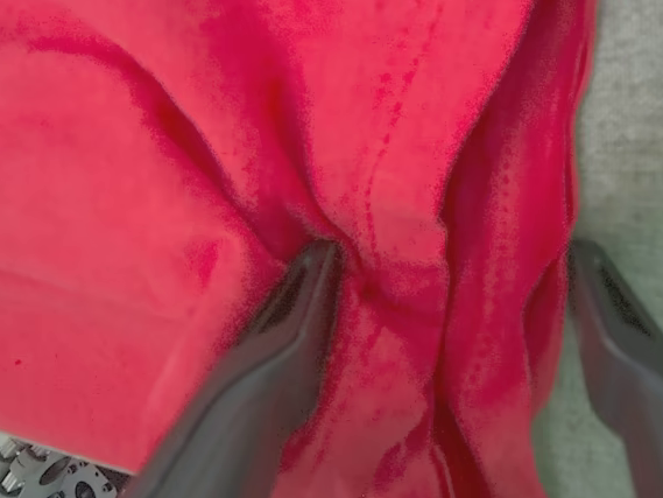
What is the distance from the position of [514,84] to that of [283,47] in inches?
1.60

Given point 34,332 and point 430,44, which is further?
point 34,332

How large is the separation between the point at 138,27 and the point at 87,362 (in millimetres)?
82

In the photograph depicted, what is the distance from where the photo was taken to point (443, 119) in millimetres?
84

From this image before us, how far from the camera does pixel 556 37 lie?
78 mm

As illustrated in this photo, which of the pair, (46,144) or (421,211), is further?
(46,144)

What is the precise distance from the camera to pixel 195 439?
0.236ft

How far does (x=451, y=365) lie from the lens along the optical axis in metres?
0.101

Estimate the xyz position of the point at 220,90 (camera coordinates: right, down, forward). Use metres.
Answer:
(-0.019, -0.027, 0.102)

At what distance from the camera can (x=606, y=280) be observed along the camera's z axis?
3.24 inches

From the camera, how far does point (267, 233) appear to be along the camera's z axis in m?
0.107

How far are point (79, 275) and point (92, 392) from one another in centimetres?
3.4

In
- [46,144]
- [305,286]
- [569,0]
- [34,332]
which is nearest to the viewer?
[569,0]

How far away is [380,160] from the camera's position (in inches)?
3.57

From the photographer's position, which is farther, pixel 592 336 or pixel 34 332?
pixel 34 332

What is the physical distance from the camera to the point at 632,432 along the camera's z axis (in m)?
0.070

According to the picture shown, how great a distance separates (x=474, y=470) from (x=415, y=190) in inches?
2.19

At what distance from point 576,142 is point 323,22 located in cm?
4.6

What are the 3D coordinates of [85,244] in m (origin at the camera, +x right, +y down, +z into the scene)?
(-0.049, -0.001, 0.127)

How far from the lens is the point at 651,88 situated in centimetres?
7.5

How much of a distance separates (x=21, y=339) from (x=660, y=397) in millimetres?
150

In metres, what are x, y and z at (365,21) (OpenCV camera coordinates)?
(0.005, -0.036, 0.090)

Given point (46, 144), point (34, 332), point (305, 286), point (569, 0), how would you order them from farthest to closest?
1. point (34, 332)
2. point (46, 144)
3. point (305, 286)
4. point (569, 0)
